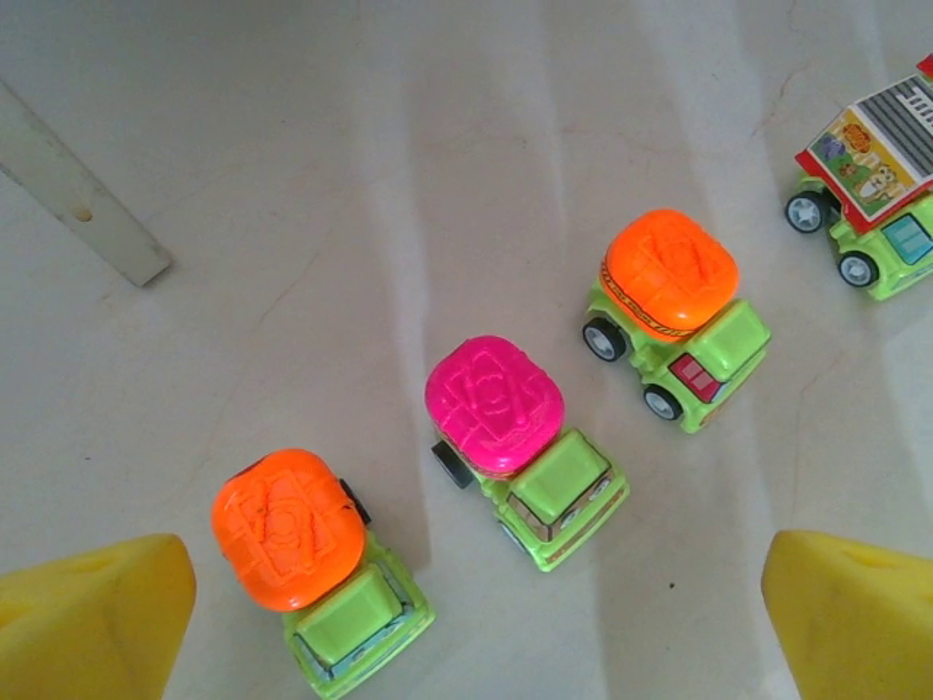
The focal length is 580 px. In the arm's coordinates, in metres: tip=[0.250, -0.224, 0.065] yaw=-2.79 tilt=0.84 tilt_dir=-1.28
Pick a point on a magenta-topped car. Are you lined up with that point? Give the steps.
Magenta-topped car: at (513, 445)
Spot straight below the gripper: (463, 569)
Error right in the image ≈ 0.010 m
Error up in the image ≈ 0.023 m
Image right, in the arm's axes = (cos(yaw), sin(yaw)) = (cos(-2.79), sin(-2.79)) = (-0.939, -0.344)
Image up, in the arm's axes = (-sin(yaw), cos(yaw)) = (0.344, -0.939)
Move = error right × image right + error up × image up = 0.010 × (-0.939, -0.344) + 0.023 × (0.344, -0.939) = (-0.001, -0.025) m
New position = tip + move = (0.250, -0.224) + (-0.001, -0.025) = (0.249, -0.249) m
Distance to move = √((-0.001)² + (-0.025)²) = 0.025 m
Lined up (within 0.02 m)? 0.025 ≥ 0.02, so no
